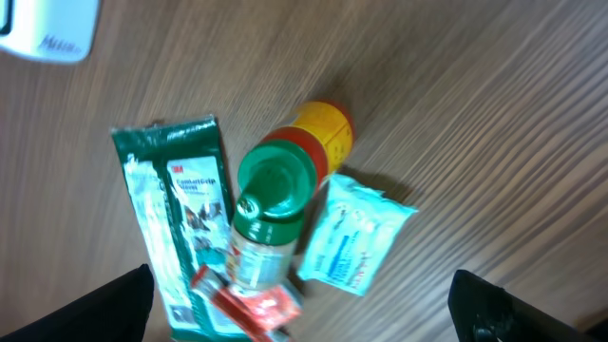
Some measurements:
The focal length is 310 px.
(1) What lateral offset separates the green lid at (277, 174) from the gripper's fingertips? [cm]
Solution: left by 1.4 centimetres
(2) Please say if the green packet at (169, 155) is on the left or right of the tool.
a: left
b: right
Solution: a
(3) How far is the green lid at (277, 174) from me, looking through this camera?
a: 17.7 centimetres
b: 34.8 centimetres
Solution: a
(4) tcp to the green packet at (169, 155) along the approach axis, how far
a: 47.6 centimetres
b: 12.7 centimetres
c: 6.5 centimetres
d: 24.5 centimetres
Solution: d
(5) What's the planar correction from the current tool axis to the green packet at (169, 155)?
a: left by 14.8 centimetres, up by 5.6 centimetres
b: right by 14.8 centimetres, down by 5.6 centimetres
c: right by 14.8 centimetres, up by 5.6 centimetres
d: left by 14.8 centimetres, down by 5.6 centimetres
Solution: d
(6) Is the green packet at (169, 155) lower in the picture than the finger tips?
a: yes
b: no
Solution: b
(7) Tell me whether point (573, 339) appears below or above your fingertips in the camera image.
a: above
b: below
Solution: b
